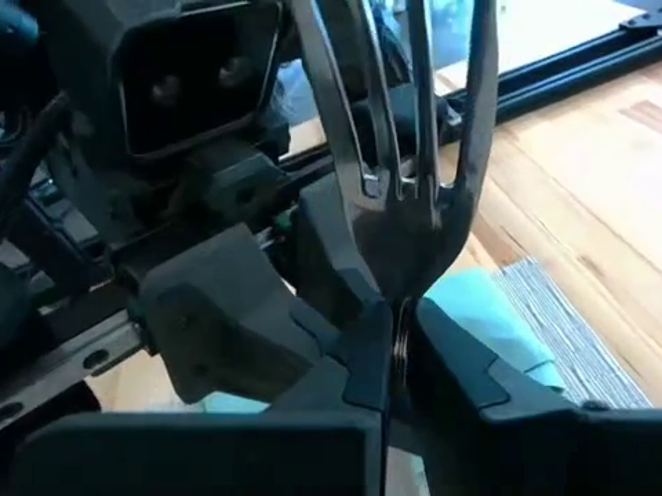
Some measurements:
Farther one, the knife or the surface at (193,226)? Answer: no knife in view
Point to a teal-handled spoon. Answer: no teal-handled spoon visible
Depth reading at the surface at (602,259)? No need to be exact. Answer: 33 centimeters
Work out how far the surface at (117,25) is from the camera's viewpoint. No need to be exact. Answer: 10 centimeters
